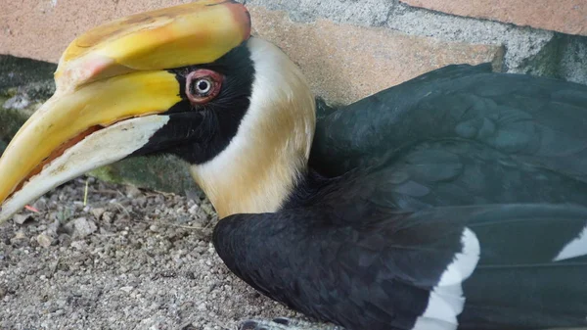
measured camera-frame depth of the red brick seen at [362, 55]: 114 cm
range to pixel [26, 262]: 113 cm
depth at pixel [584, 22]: 106 cm
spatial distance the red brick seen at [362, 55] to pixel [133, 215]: 28 cm
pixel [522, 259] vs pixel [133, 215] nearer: pixel [522, 259]
